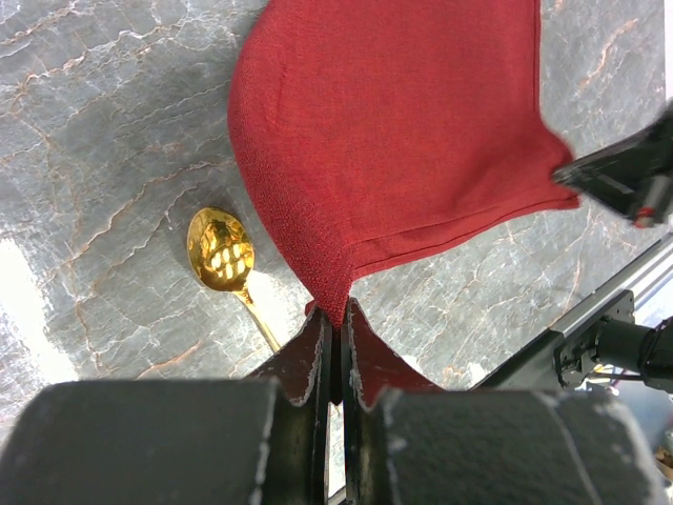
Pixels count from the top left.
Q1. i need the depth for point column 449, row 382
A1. Around 42.6 centimeters

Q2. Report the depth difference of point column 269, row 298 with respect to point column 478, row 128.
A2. Around -9.4 centimeters

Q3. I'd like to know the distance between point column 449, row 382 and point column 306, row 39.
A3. Around 34.4 centimeters

